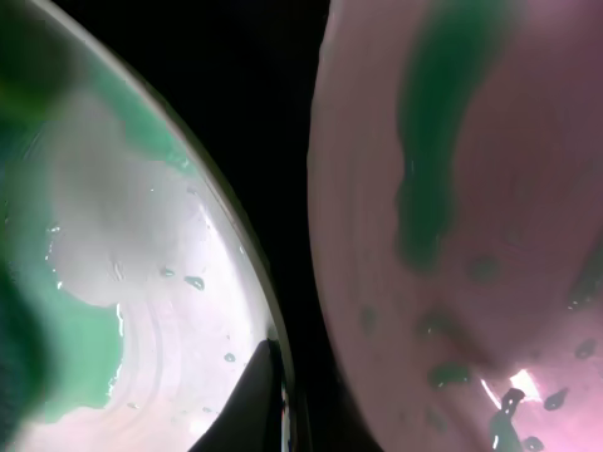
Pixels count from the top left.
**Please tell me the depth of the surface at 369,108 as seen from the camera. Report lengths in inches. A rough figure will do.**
Looks like 3 inches.

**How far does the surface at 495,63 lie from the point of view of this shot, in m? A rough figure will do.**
Somewhere near 0.07 metres.

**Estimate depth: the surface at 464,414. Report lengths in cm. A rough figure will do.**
That's 9 centimetres.

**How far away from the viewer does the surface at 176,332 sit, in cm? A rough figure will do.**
The surface at 176,332 sits about 10 centimetres away.

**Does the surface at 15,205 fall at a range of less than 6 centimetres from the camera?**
No.

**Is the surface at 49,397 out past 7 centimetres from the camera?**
Yes.

